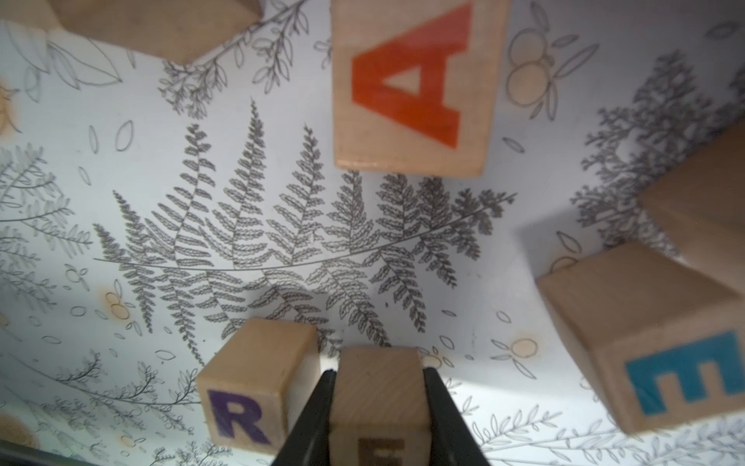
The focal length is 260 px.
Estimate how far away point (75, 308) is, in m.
0.12
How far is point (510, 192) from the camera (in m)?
0.08
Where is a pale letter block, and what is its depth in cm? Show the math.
Position in the image: (379, 399)
Opposite edges: (330, 406), (428, 406)
Size in pixels = 428 - 330 = 98 px
Real size ~ 2.8 cm
Distance = focal length * real size / size in pixels = 260 * 2.8 / 98 = 7.4 cm
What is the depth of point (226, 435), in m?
0.09
